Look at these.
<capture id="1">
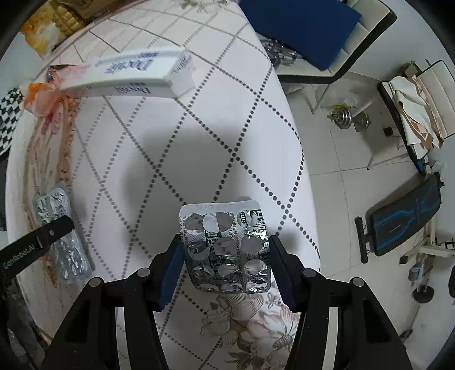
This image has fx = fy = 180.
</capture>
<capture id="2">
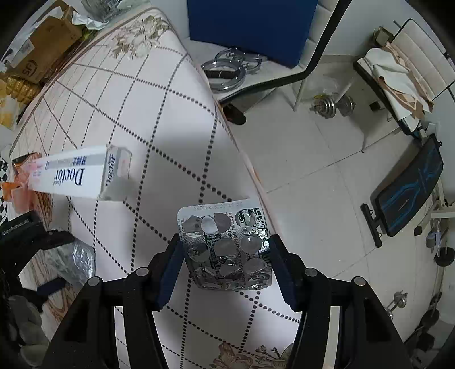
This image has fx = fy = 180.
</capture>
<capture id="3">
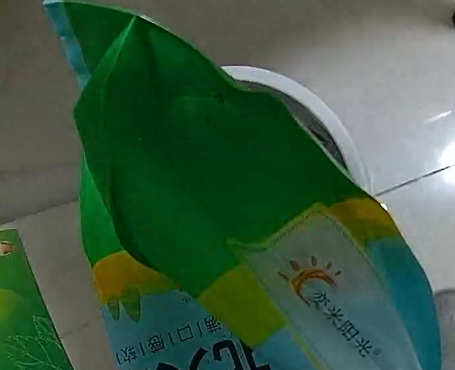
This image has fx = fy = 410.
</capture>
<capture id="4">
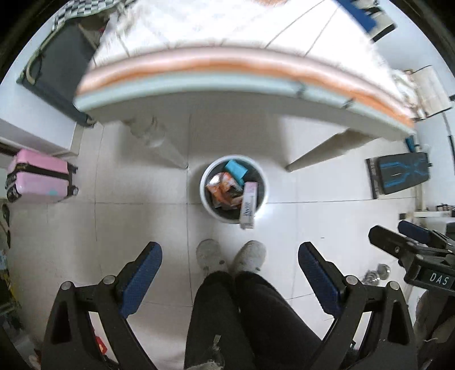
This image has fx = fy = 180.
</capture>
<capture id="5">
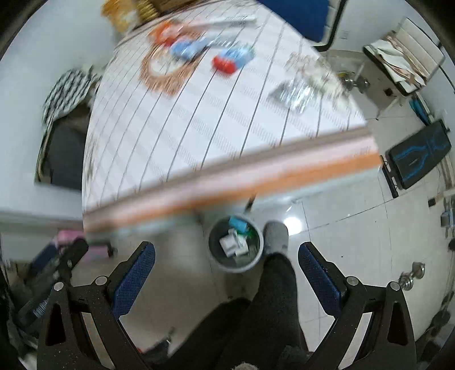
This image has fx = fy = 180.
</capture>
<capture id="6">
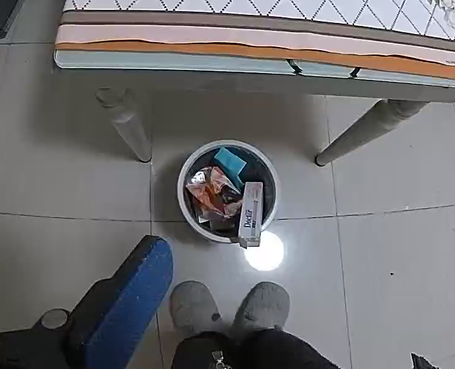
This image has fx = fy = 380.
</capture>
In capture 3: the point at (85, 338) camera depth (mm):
644
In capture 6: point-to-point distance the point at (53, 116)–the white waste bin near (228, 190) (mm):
612
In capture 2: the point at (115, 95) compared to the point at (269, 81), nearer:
point at (115, 95)
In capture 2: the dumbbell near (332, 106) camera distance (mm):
784
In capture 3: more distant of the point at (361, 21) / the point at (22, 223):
point at (22, 223)
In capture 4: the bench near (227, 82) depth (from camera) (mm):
174
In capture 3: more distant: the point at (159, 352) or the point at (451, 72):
point at (451, 72)
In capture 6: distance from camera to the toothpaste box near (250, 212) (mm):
904
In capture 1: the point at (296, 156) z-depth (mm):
146
